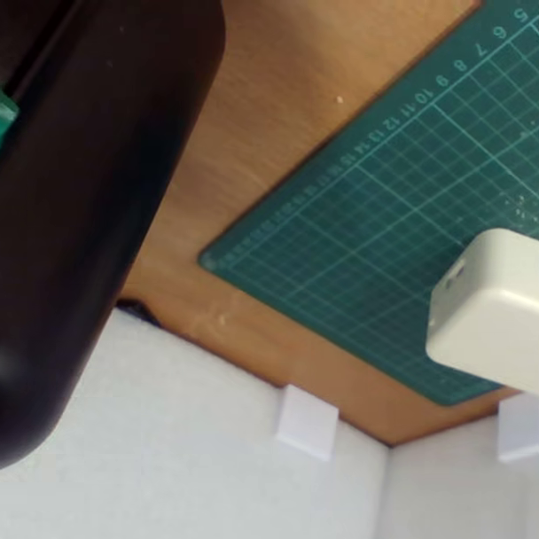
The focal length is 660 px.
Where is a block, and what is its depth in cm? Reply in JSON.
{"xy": [307, 415], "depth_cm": 74.2}
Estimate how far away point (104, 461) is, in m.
0.60
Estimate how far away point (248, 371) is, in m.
0.73
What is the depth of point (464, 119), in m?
0.42
